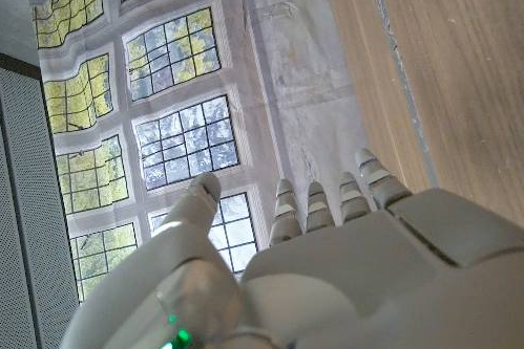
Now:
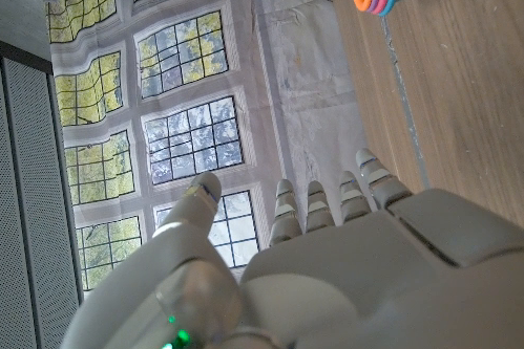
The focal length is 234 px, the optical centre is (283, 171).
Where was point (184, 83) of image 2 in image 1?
[175, 83]
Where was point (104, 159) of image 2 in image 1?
[96, 166]
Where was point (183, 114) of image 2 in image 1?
[175, 116]
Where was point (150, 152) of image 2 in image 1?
[143, 156]
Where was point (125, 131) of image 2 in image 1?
[116, 136]
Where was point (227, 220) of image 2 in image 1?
[224, 224]
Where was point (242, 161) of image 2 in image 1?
[237, 163]
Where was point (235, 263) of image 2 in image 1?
[234, 268]
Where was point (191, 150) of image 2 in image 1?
[185, 153]
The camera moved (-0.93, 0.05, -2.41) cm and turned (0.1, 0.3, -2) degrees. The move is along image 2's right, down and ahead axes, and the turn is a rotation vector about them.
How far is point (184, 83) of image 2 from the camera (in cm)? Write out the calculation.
In image 1: (175, 83)
Lens distortion: small, but non-square pixels can throw off triangulation
Depth by eye ≈ 63.4 cm
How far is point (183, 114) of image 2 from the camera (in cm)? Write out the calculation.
In image 1: (175, 116)
Lens distortion: small
Without the rotation = (175, 116) rotated by (-0.1, -0.3, 2) degrees = (176, 113)
Shift in x = 176 − 183 = -7 px, too small to triangulate
Depth by eye ≈ 63.0 cm
